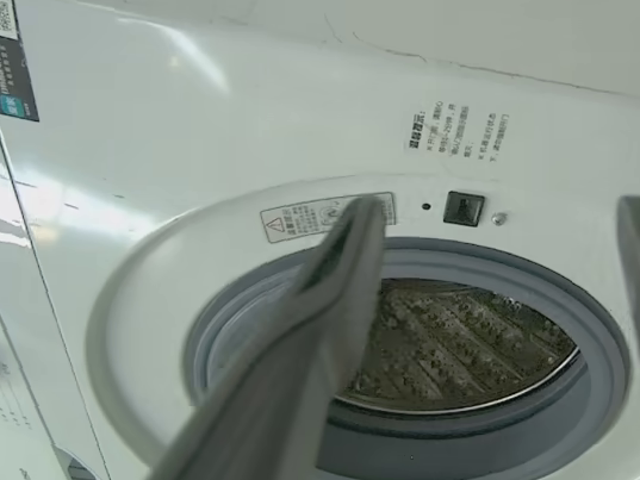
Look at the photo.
(1) If I'm looking through this camera, how far away is the spot at pixel <327, 265>?
Solution: 3.9 inches.
(2) Is it the spot at pixel <196, 26> or the spot at pixel <266, 178> that's farther from the camera?
Solution: The spot at pixel <266, 178>.
(3) Between the spot at pixel <70, 75> and the spot at pixel <151, 295>, what's closest to the camera?
Solution: The spot at pixel <70, 75>.
(4) What is the distance between the spot at pixel <185, 64> and the spot at pixel <70, 75>, measured point to point?
Solution: 2.2 inches.
(5) When you look at this photo, can you tell me which of the two, the spot at pixel <185, 64> or the spot at pixel <620, 477>, is positioned farther away from the camera that took it?
Solution: The spot at pixel <620, 477>.
